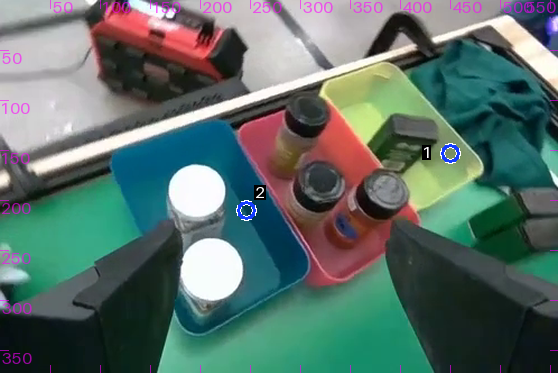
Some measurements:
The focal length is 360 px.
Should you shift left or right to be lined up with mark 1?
Right.
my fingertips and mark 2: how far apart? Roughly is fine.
31 cm.
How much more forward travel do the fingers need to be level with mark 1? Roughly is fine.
34 cm.
